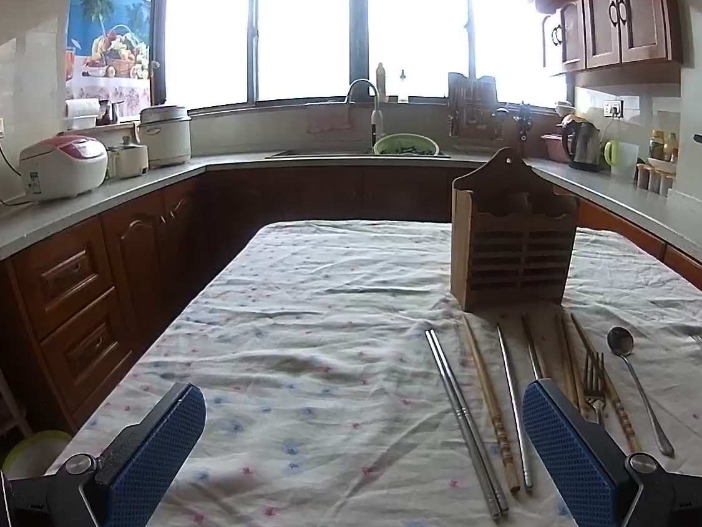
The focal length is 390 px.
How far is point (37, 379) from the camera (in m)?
0.705
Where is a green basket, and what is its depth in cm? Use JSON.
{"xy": [398, 142], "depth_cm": 180.4}
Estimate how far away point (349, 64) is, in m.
2.047
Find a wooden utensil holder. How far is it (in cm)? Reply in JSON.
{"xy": [512, 226], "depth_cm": 40.6}
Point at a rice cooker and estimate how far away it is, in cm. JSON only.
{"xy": [166, 137], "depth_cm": 157.3}
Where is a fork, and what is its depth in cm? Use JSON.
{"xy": [592, 362], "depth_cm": 31.1}
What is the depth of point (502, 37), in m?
1.911
